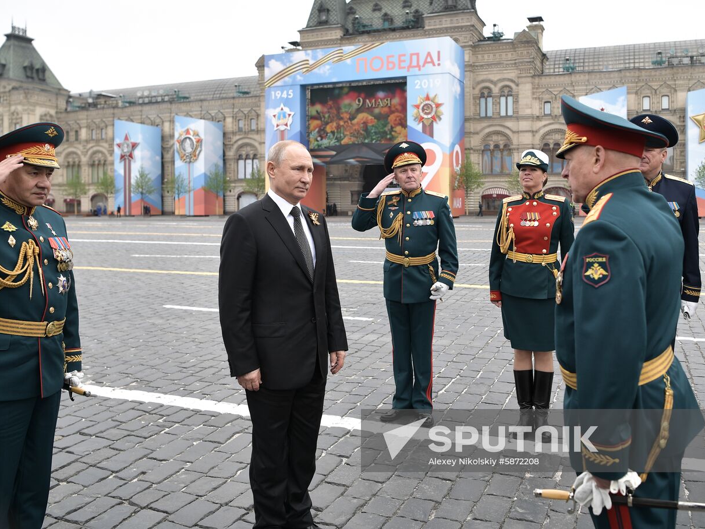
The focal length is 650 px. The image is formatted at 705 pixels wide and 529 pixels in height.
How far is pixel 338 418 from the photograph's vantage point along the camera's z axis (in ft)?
17.2

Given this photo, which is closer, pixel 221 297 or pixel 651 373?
pixel 651 373

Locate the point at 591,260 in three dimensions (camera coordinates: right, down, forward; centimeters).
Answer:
(82, -2, 228)

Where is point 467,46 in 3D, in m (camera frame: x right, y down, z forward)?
(8.96, -16.97, 51.28)

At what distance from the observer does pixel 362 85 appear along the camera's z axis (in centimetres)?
4736

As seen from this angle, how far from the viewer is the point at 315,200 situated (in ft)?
168

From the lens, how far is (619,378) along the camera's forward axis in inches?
87.0

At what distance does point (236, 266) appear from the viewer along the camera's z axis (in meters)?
3.25

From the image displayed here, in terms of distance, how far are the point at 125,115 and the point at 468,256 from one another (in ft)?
189

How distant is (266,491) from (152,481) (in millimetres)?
1151

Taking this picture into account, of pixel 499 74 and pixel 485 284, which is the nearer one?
pixel 485 284

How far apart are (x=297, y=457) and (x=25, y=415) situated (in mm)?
1352

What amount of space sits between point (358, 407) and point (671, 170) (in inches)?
1865

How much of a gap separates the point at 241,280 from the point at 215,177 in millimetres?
57695

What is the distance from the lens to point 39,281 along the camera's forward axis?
3.06 metres

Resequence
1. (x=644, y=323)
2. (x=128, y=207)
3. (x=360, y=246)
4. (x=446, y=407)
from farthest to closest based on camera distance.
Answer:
(x=128, y=207)
(x=360, y=246)
(x=446, y=407)
(x=644, y=323)

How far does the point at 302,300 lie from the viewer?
3.39m

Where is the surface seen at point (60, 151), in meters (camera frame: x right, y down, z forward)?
(-30.29, -11.76, 67.07)

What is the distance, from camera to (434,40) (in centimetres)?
4263

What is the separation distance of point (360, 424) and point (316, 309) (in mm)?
1991

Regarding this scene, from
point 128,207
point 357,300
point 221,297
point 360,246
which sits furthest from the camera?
point 128,207

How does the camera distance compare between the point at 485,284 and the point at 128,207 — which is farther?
the point at 128,207

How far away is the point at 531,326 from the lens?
16.5ft
